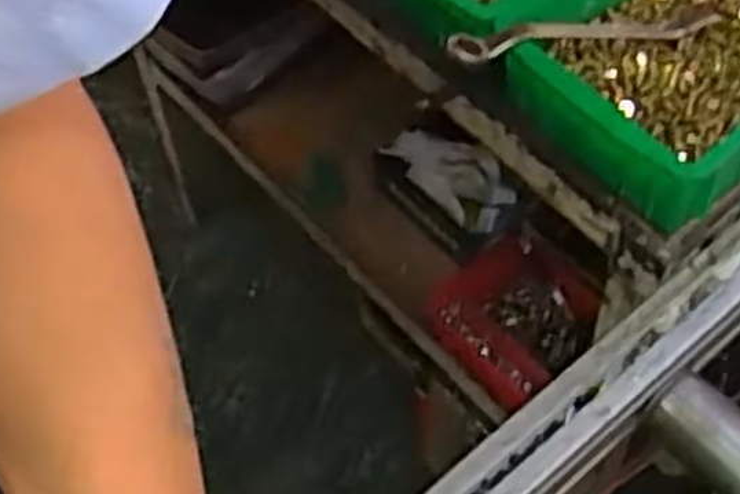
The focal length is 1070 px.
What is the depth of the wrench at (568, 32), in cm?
72.3
